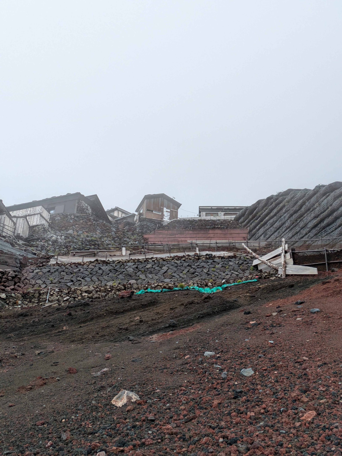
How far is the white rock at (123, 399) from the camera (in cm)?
352.0
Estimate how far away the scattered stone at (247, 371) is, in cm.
391.2
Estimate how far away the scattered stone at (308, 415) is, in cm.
271.1
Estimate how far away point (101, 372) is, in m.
4.60
